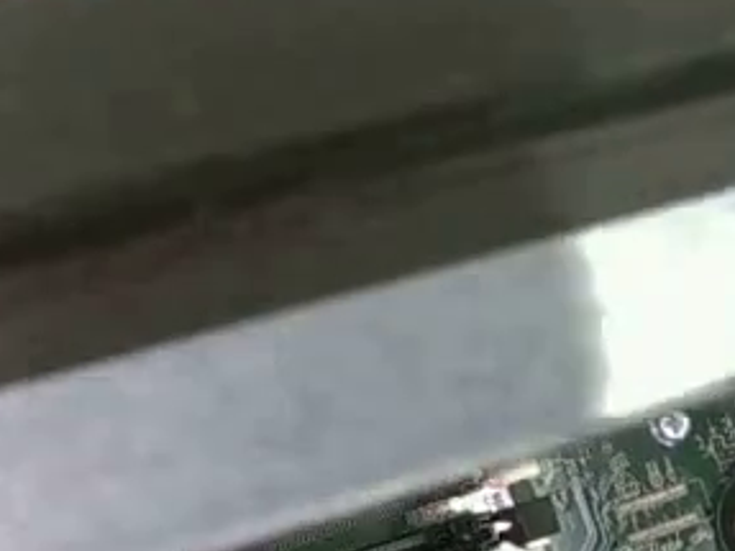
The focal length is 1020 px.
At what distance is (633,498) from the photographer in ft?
0.646

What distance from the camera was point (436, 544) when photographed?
0.595 ft

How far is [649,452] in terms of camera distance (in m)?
0.200

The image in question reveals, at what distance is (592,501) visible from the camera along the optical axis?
19.5 centimetres

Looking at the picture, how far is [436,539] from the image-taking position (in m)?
0.181

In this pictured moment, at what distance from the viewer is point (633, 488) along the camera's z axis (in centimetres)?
19.7
